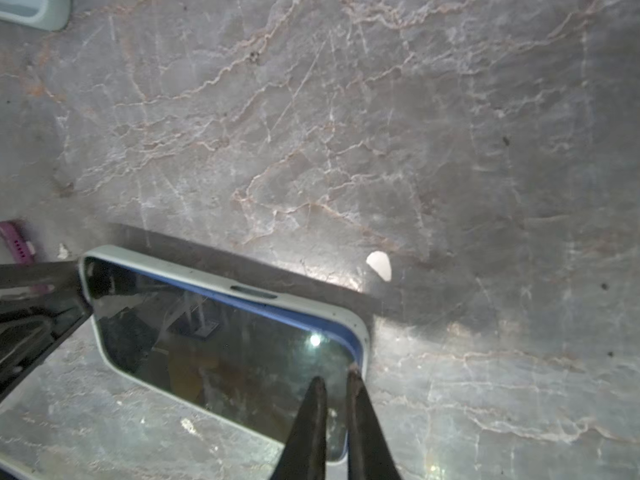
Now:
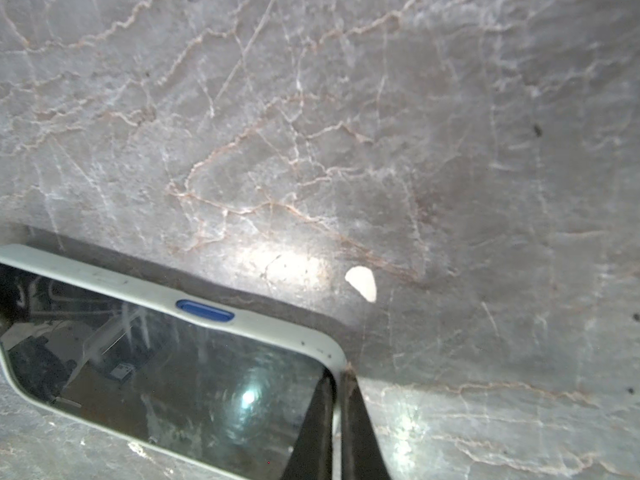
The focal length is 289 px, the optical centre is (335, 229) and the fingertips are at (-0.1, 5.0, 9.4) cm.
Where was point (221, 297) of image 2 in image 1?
[268, 281]
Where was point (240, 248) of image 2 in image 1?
[285, 240]
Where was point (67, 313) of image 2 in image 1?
[155, 286]
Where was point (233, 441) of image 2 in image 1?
[275, 406]
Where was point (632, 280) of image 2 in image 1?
[595, 254]
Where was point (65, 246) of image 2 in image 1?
[151, 244]
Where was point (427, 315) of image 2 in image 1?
[432, 291]
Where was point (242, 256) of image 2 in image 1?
[287, 246]
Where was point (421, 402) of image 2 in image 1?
[432, 372]
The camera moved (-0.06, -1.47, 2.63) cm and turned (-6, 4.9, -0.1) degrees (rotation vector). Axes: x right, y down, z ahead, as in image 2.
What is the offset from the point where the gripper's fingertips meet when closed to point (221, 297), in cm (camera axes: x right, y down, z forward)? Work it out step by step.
In image 1: (268, 281)
Lens distortion: small
Corrected for the turn = (268, 281) rotated by (6, -4.9, 0.1) degrees = (242, 251)
Disparity in y = 251 - 297 = -46 px
Pixels from centre = 251 - 229 = 22 px
Depth = (focal length * move down - pixels from centre * move ahead) / disparity = (289 * (-1.47) - 22 * 2.63) / (-46) = (-424.83 - 57.86) / (-46) = -482.69 / (-46) = 10.5 cm
Right of the camera ≈ -4.2 cm
Down from the camera ≈ 2.3 cm
Offset = (right, down, depth) - fingertips = (-4.2, 2.3, 10.5) - (-0.1, 5.0, 9.4) = (-4.1, -2.7, 1.1) cm
Is that point where the fingertips would close? no
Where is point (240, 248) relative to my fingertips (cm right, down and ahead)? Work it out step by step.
In image 1: (285, 240)
Lens distortion: small
Corrected for the turn = (285, 240) rotated by (6, -4.9, 0.1) degrees = (259, 209)
Disparity in y = 209 - 248 = -39 px
Pixels from centre = 209 - 229 = -20 px
Depth = (focal length * move down - pixels from centre * move ahead) / disparity = (289 * (-1.47) - (-20) * 2.63) / (-39) = (-424.83 - (-52.6)) / (-39) = -372.23 / (-39) = 9.5 cm
Right of the camera = (x - centre x) * depth / focal length = (240 - 335) * 9.5 / 289 = -3.1 cm
Down from the camera = (y - centre y) * depth / focal length = (248 - 229) * 9.5 / 289 = 0.6 cm
Offset = (right, down, depth) - fingertips = (-3.1, 0.6, 9.5) - (-0.1, 5.0, 9.4) = (-3.0, -4.4, 0.1) cm
Is that point where the fingertips would close? no
